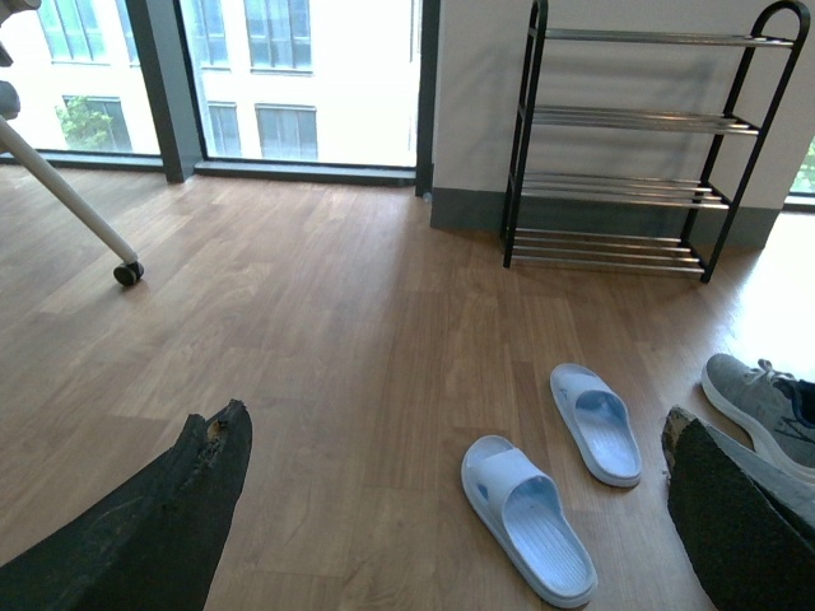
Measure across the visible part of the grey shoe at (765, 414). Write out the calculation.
Real size ≈ 11.2 cm
Endpoints: (752, 439), (788, 373)
Apparent size = √((788 - 752)² + (439 - 373)²) = 75 px
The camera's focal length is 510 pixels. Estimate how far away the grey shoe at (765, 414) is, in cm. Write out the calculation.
Depth = focal length × real size / apparent size = 510 × 11.2 / 75 = 76.2 cm
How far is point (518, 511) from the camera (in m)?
0.617
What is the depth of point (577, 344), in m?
0.973
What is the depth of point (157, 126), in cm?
167.1
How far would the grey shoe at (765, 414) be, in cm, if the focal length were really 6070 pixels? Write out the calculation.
Depth = focal length × real size / apparent size = 6070 × 11.2 / 75 = 906.5 cm
